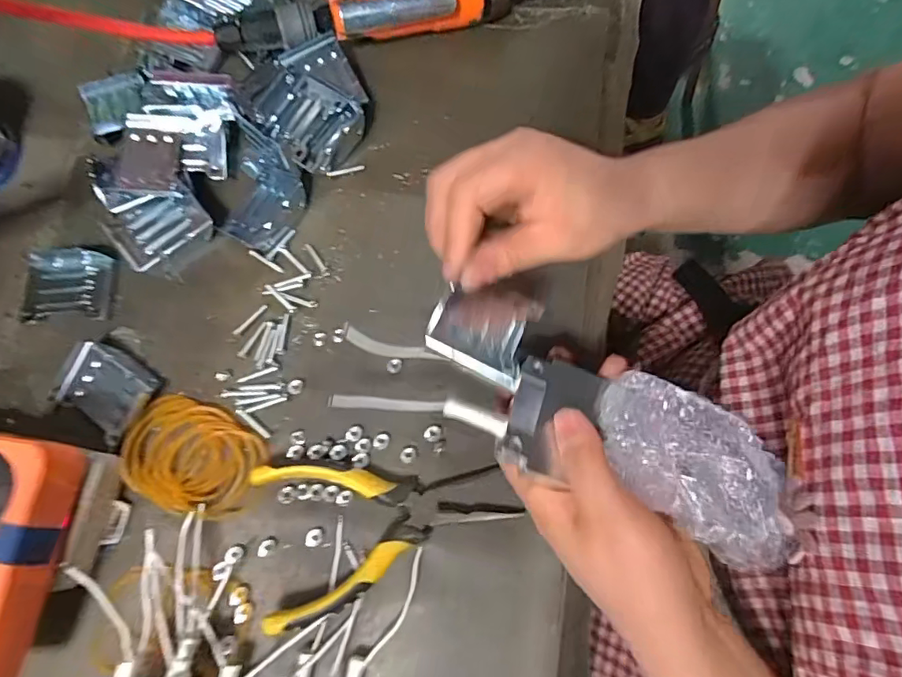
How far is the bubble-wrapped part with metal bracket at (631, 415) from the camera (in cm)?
26.0
